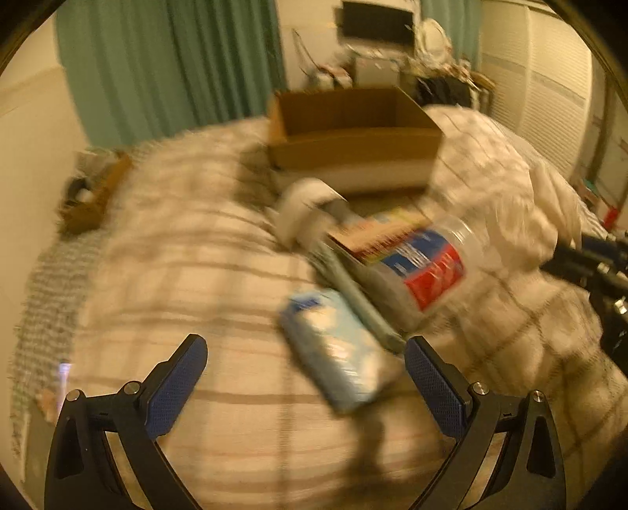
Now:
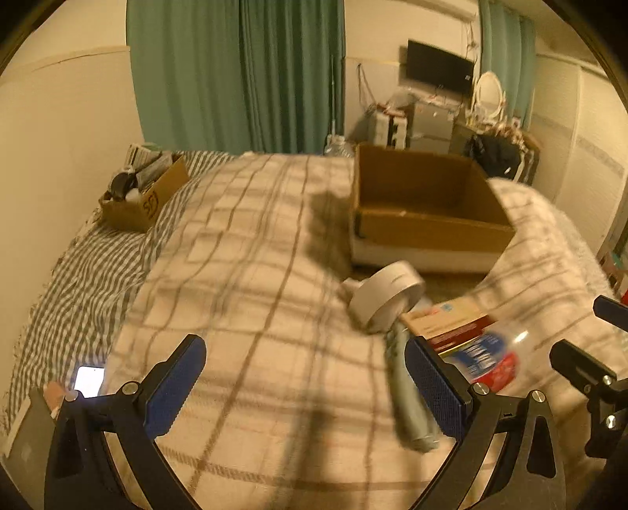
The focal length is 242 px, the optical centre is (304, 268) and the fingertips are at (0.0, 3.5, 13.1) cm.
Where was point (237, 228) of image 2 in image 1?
[172, 192]
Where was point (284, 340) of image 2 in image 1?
[205, 265]
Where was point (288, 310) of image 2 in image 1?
[212, 243]
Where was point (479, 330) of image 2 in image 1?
[413, 232]
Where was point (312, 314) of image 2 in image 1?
[236, 243]
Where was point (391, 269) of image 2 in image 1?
[301, 186]
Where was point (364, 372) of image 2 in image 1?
[285, 283]
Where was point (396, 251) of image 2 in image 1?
[319, 175]
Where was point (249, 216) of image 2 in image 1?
[183, 180]
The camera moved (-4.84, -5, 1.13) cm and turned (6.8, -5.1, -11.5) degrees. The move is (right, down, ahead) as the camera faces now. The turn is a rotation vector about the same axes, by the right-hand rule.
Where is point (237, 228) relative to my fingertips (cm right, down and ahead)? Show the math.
Same point in image 1: (172, 192)
Lens distortion: too large to triangulate
Estimated depth ≈ 30.6 cm
Right of the camera ≈ -8.8 cm
Down from the camera ≈ -5.3 cm
Offset = (right, down, depth) − fingertips = (-8.8, -5.3, 30.6) − (0.0, 3.5, 13.1) = (-8.8, -8.8, 17.5) cm
Between the fingers? no
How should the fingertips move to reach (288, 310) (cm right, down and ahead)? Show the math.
Same point in image 1: (212, 243)
Lens distortion: too large to triangulate
Estimated depth ≈ 20.9 cm
Right of the camera = (x − centre x) × depth / focal length = (288 − 304) × 20.9 / 242 = -1.4 cm
Down from the camera = (y − centre y) × depth / focal length = (310 − 268) × 20.9 / 242 = 3.6 cm
Offset = (right, down, depth) − fingertips = (-1.4, 3.6, 20.9) − (0.0, 3.5, 13.1) = (-1.4, 0.1, 7.8) cm
Between the fingers? no
